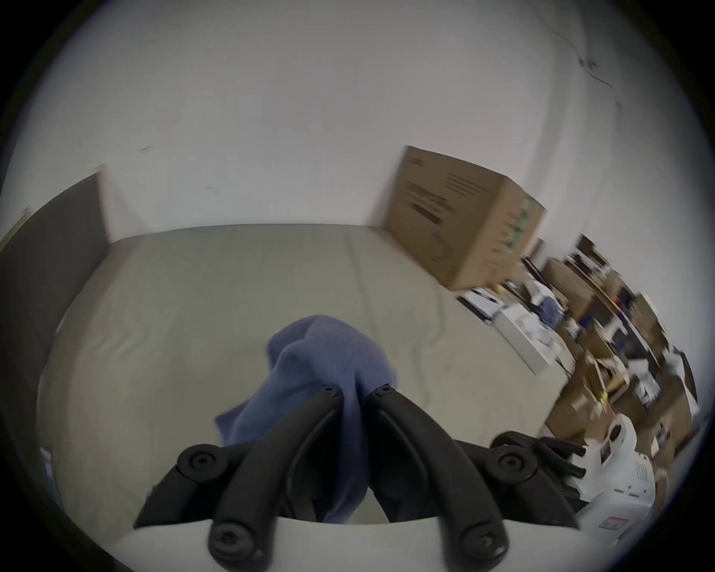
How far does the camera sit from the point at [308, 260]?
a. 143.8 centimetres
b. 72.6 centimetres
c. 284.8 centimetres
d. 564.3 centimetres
b.
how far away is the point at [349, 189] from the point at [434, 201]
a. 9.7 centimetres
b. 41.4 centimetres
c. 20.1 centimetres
b.
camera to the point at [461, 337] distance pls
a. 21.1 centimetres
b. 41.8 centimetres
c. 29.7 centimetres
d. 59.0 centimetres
d.
